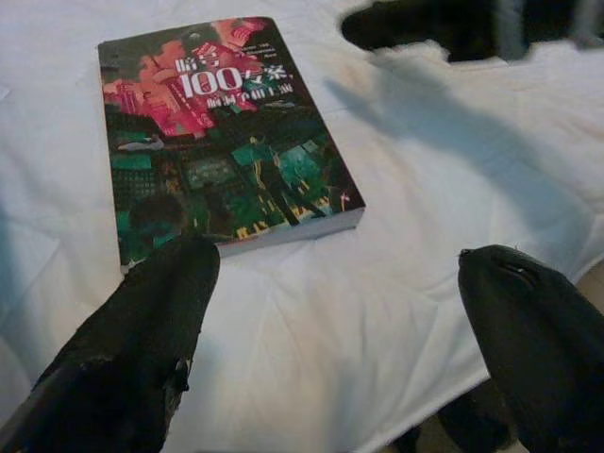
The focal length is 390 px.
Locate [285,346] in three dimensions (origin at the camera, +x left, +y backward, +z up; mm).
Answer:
(8, -208, -64)

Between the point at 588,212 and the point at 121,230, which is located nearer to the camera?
the point at 121,230

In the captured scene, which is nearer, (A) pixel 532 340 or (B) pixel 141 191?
(A) pixel 532 340

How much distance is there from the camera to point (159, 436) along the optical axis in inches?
2.73

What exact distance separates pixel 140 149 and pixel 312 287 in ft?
0.450

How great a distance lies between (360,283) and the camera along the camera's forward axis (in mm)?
231

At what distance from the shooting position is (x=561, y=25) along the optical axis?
0.685ft

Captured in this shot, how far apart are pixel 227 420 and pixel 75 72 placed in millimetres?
261

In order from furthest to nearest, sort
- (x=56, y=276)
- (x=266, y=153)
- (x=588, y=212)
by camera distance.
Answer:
(x=588, y=212)
(x=266, y=153)
(x=56, y=276)

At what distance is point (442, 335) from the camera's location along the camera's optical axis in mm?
240

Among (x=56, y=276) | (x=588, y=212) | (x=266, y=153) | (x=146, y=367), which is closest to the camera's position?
(x=146, y=367)

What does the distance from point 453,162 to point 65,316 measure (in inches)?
10.37

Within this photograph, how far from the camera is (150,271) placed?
77 mm

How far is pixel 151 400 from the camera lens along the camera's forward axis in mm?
66

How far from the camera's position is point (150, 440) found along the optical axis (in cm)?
6.7

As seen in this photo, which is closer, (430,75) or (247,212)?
(247,212)

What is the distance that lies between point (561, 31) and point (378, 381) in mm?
222

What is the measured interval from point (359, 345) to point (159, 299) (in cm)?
17.1

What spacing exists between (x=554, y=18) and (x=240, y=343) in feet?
0.804

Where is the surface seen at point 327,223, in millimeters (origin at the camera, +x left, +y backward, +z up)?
(-16, -235, 2)

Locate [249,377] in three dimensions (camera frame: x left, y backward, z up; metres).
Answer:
(0.026, -0.198, -0.077)

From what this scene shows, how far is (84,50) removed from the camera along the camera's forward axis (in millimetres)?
292

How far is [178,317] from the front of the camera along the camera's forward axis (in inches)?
2.98
